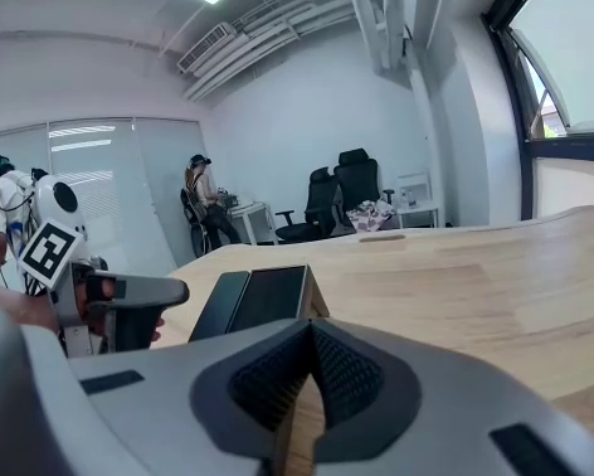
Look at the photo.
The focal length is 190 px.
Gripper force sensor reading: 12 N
Input: Work out whether the point at (461, 215) or the point at (315, 283) is the more distant one. Answer in a sentence.
Output: It's the point at (461, 215).
Input: What's the difference between how far the point at (212, 154) is and how far the spot located at (220, 306) is from the camera? Tell me briefly.
Output: Estimated 2.78 metres.
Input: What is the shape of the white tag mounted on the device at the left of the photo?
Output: Square
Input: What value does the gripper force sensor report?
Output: The gripper force sensor reports 12 N.
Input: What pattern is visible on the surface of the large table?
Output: Light wood grain
Input: Estimate depth: the point at (151, 213). Tell me briefly.
Output: Looks like 2.15 metres.
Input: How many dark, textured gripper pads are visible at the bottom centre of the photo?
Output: There are two dark, textured gripper pads.
